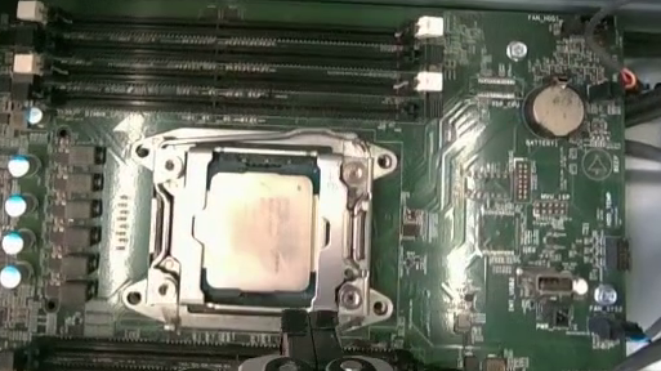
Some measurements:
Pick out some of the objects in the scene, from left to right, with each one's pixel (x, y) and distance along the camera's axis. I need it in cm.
1. silver cylindrical capacitor: [13, 242], 18.7 cm
2. silver cylindrical capacitor: [17, 205], 18.8 cm
3. silver cylindrical capacitor: [18, 165], 18.9 cm
4. black memory slot: [92, 25], 20.0 cm
5. silver computer processor: [248, 227], 18.9 cm
6. black memory slot: [280, 53], 20.1 cm
7. black memory slot: [321, 106], 20.0 cm

